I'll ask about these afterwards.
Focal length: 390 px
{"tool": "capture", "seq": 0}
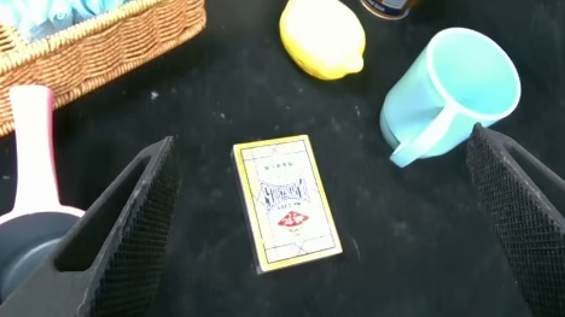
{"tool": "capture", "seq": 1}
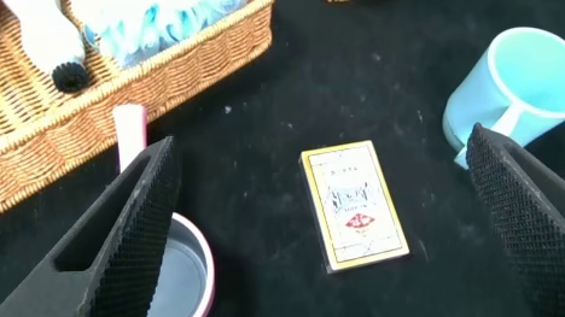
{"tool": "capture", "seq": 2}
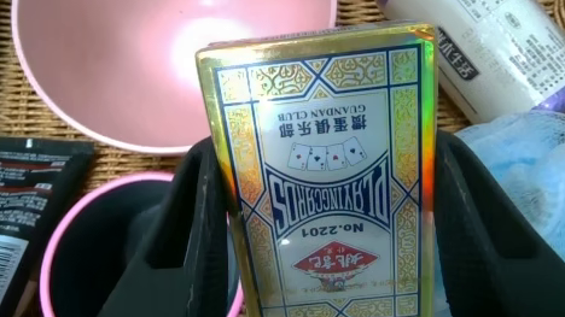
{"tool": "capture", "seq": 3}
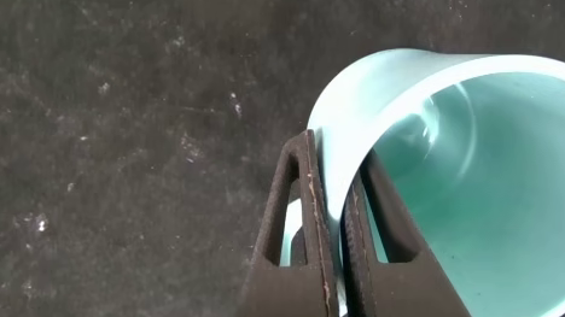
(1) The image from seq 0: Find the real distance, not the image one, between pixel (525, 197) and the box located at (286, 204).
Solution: roughly 20.8 centimetres
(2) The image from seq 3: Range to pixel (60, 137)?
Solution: roughly 17.0 centimetres
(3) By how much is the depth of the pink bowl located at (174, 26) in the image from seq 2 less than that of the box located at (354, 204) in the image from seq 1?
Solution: 5.6 centimetres
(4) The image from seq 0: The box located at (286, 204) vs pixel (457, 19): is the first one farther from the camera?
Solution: no
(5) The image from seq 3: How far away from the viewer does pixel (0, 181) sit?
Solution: roughly 16.8 centimetres
